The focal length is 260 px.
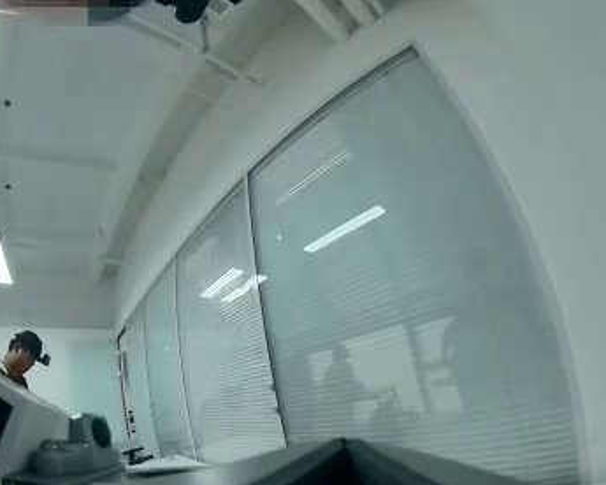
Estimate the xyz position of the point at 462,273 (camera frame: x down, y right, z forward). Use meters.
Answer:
(0.068, 0.429, 0.634)

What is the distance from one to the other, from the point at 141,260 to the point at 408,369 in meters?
3.040

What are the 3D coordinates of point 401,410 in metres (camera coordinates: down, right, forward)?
(0.487, 0.283, 0.636)

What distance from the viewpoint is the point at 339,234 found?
0.965m

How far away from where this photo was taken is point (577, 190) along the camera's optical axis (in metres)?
0.470

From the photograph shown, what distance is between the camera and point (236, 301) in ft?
4.360

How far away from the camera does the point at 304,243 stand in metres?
1.080

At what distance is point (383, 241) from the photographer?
2.730 feet

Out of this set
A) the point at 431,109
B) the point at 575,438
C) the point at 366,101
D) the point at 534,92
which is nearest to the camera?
the point at 575,438

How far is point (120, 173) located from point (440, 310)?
301.9cm

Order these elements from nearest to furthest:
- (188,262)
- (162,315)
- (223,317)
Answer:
(223,317)
(188,262)
(162,315)

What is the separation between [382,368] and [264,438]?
0.708 metres

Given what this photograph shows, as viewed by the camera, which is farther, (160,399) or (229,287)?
(160,399)

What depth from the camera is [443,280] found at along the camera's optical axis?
2.188ft

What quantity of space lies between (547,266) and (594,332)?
19.9 centimetres

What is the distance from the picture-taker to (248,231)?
1.380 m

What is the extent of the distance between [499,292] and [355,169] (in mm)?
658

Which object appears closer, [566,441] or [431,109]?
[566,441]

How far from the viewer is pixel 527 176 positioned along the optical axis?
568 mm

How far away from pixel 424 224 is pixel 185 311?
1.641 meters

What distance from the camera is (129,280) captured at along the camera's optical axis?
10.502 ft

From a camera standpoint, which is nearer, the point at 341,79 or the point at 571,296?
the point at 571,296

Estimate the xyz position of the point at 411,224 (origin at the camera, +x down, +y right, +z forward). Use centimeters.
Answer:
(-6.6, 33.0, 78.1)
